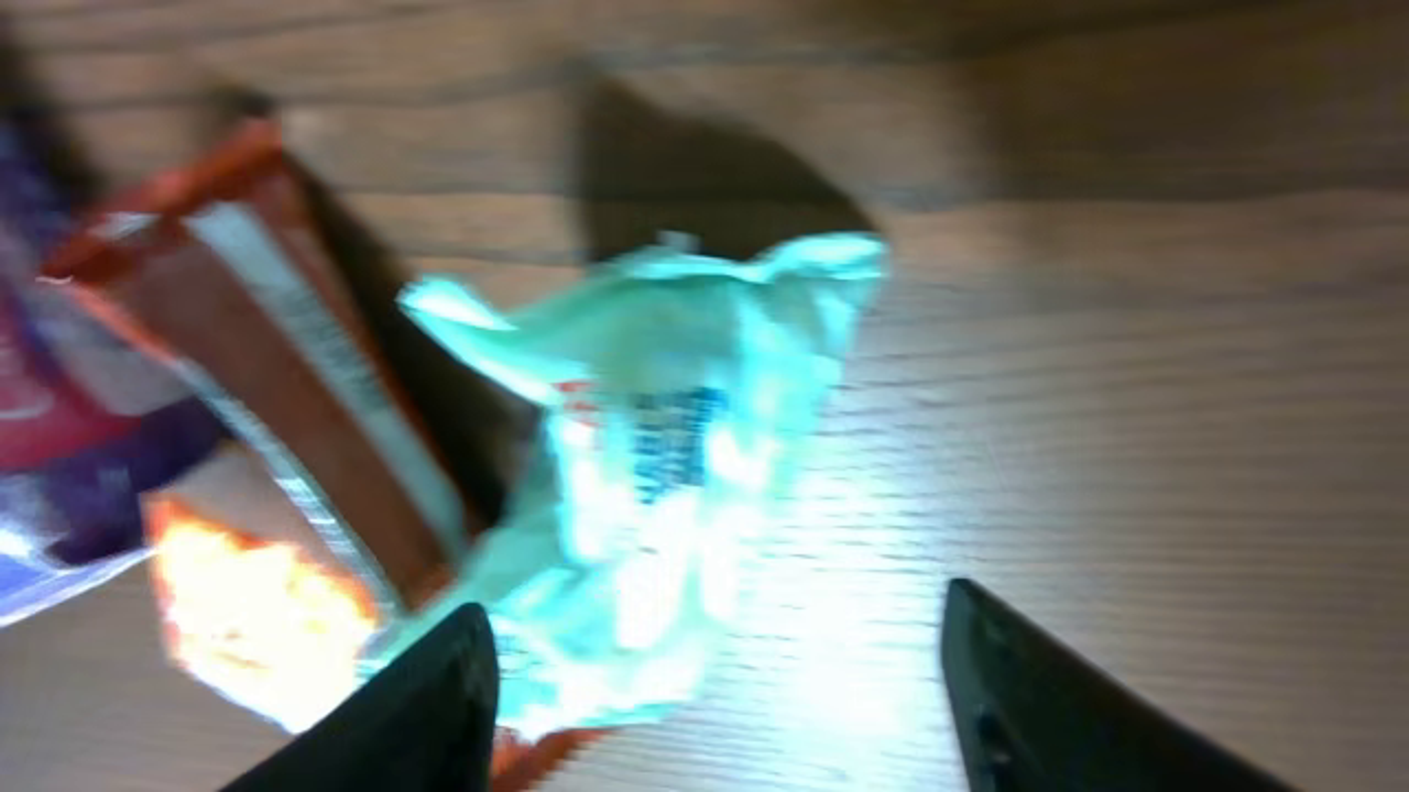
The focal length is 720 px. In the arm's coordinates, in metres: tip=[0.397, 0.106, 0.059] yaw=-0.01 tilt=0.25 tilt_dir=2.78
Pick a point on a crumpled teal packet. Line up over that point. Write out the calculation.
Crumpled teal packet: pixel (663, 471)
Spot straight below the gripper: (746, 517)
Gap right in the image ≈ -0.014 m
Gap up in the image ≈ 0.010 m
Image right, in the arm's axes = (cos(yaw), sin(yaw)) = (cos(-0.01), sin(-0.01)) = (1.000, -0.010)
Image up, in the arm's axes = (-sin(yaw), cos(yaw)) = (0.010, 1.000)
Move = gap right × image right + gap up × image up = -0.014 × (1.000, -0.010) + 0.010 × (0.010, 1.000) = (-0.014, 0.010) m
New position = tip + move = (0.397, 0.106) + (-0.014, 0.010) = (0.383, 0.116) m
Length of the move = √((-0.014)² + 0.010²) = 0.017 m
Lined up before the move (within 0.02 m)? 0.017 < 0.02, so yes
